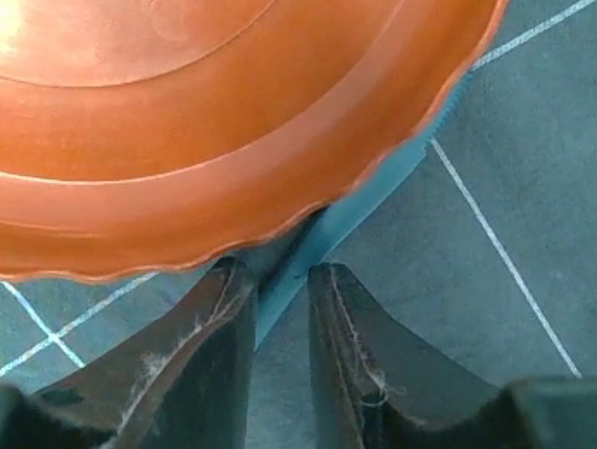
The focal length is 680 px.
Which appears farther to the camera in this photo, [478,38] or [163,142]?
[163,142]

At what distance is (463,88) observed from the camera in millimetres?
142

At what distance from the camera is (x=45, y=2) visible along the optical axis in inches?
5.05

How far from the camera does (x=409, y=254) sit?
0.159 metres

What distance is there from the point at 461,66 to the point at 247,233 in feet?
0.169

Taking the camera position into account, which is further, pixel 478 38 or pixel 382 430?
pixel 478 38

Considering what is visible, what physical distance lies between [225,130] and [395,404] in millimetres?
85

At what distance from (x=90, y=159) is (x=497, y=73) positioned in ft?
0.289

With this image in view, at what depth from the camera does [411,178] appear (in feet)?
0.496

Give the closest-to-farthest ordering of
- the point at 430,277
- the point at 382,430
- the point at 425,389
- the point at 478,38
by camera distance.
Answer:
the point at 382,430
the point at 425,389
the point at 478,38
the point at 430,277

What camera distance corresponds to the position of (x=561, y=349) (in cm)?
16.9

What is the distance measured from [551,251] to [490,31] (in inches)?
2.52

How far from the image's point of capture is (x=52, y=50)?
13.2cm

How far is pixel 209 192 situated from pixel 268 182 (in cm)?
1.3

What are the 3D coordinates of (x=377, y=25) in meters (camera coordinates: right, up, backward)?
(0.016, 0.040, -0.134)

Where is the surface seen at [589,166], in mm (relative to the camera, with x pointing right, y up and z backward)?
(66, 13, -153)

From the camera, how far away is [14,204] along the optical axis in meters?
0.140

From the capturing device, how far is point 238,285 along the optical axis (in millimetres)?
123

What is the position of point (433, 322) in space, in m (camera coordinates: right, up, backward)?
(0.033, -0.023, -0.166)

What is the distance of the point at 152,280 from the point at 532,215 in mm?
89

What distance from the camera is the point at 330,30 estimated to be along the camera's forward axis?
0.134m

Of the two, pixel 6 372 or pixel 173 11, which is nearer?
pixel 173 11

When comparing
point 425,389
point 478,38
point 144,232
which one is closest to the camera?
point 425,389
